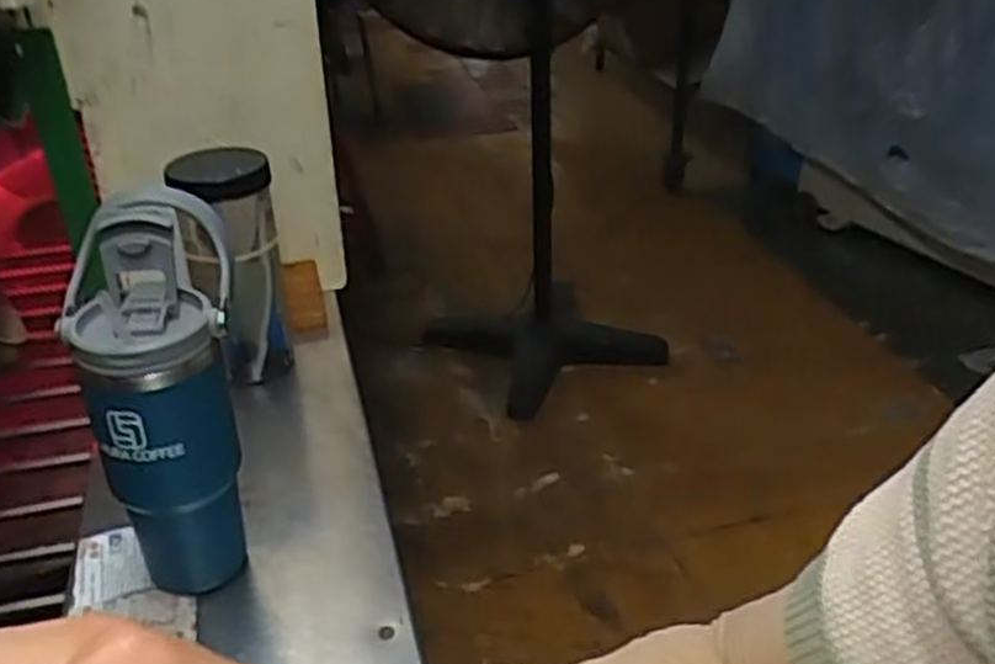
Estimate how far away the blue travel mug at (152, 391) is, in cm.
63.9
